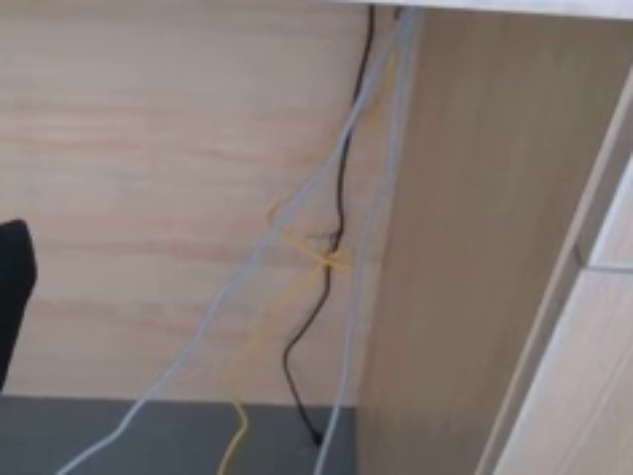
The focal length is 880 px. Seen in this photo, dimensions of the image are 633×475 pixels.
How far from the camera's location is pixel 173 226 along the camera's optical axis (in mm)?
1099

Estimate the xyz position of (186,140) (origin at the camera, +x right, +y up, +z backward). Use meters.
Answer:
(-0.145, 0.108, -1.013)

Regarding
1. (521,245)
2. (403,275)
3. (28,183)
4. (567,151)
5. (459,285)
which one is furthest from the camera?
(28,183)

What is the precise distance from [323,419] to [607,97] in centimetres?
97.8

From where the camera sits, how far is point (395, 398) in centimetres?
95.3

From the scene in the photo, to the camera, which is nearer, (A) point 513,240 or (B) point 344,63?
(A) point 513,240

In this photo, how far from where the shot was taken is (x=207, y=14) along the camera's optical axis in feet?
2.985

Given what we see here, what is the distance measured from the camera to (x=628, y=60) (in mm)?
385

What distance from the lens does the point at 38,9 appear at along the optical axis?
0.910 meters

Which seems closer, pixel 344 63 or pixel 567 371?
pixel 567 371

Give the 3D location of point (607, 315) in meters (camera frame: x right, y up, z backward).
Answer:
(0.153, -0.041, -0.465)

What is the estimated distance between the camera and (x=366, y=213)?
3.486ft

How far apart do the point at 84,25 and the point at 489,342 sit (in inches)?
22.10

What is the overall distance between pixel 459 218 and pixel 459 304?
0.219 feet

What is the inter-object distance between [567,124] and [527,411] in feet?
0.567

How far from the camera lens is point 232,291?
3.845ft

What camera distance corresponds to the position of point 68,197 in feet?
3.518

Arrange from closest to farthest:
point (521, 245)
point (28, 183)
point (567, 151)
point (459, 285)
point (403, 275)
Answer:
point (567, 151), point (521, 245), point (459, 285), point (403, 275), point (28, 183)

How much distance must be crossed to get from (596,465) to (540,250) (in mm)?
166

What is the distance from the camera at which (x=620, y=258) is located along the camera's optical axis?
1.430ft

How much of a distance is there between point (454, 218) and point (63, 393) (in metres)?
0.827

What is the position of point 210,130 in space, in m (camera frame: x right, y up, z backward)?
(-0.117, 0.119, -1.003)
